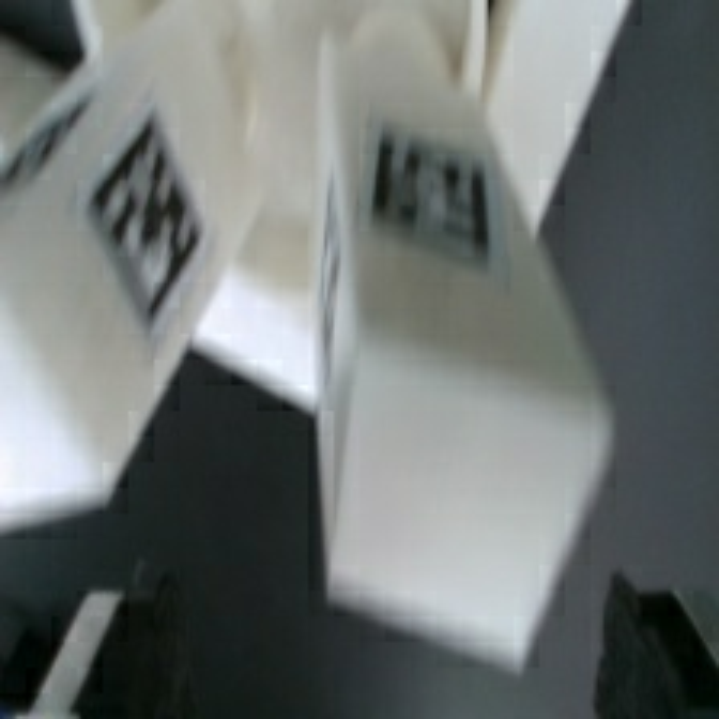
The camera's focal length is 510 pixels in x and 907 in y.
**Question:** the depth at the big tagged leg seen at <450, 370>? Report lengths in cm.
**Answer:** 6.8 centimeters, roughly.

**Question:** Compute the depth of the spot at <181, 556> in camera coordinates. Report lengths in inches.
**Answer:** Close to 10.9 inches.

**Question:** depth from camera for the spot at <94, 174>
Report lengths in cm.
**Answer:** That's 10.1 centimeters.

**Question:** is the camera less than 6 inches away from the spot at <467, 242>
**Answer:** Yes.

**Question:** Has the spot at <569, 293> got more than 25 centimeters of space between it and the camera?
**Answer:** No.

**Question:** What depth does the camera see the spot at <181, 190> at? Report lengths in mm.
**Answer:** It's roughly 118 millimeters from the lens.

